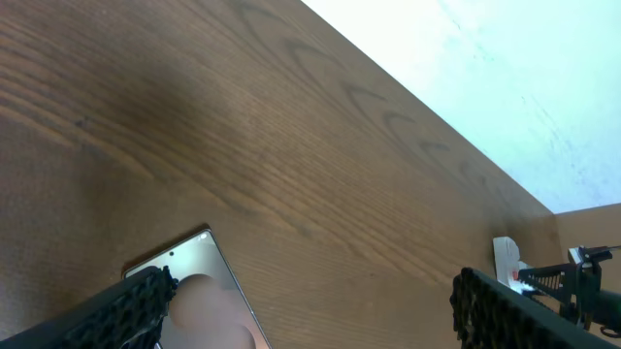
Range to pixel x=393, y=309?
Roughly 42.0 cm.

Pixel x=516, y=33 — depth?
Estimated at 48.2 cm.

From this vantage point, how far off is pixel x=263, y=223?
It's about 33.6 cm away.

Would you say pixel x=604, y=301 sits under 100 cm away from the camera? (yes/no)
Yes.

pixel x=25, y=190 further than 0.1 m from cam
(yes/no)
Yes.

